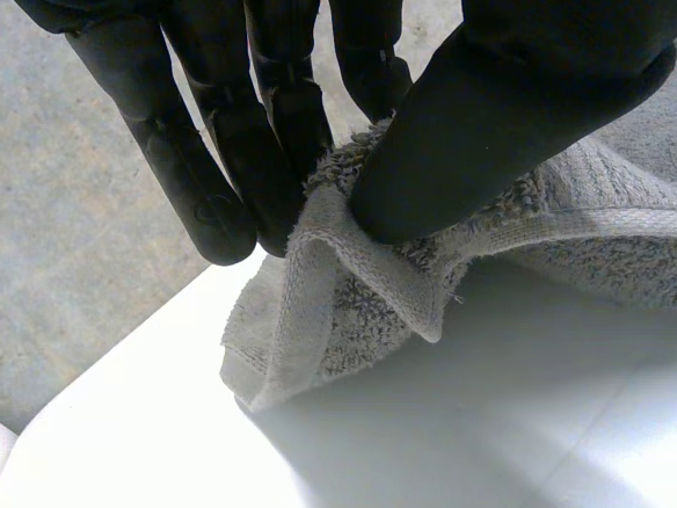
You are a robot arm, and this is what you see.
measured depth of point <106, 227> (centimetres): 56.8
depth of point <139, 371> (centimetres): 48.1
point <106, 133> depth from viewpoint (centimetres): 55.1
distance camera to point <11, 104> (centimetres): 50.9
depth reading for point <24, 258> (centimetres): 53.8
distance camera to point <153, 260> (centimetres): 59.6
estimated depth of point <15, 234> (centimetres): 53.1
